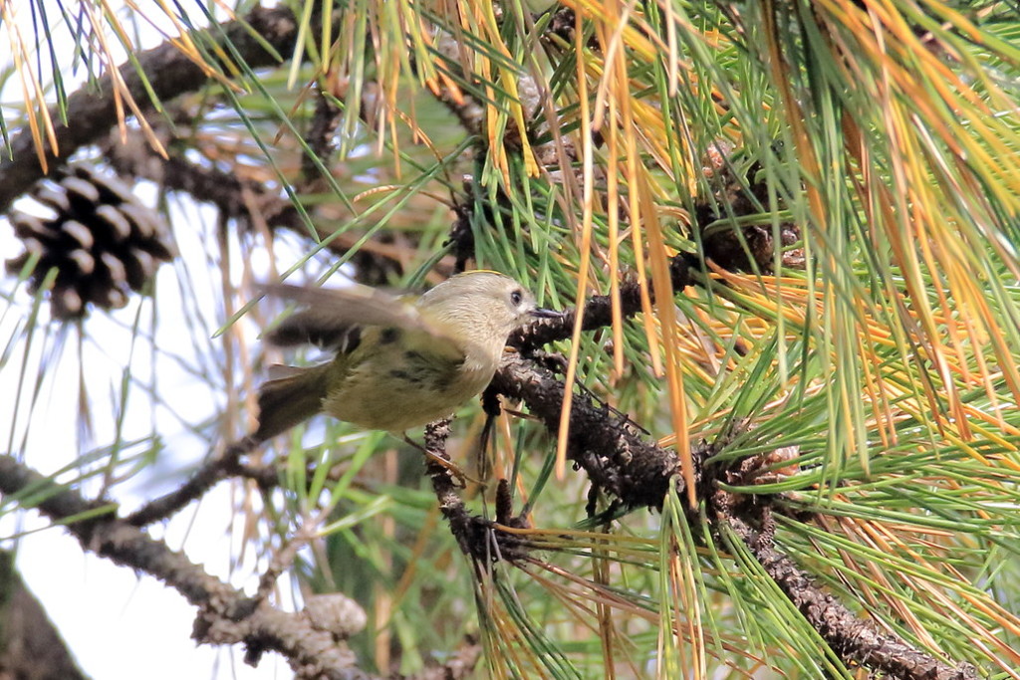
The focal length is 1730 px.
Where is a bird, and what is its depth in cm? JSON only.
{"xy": [392, 352], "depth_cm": 48.5}
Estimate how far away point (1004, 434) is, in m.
0.36
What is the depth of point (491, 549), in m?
0.38
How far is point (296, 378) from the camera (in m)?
0.50
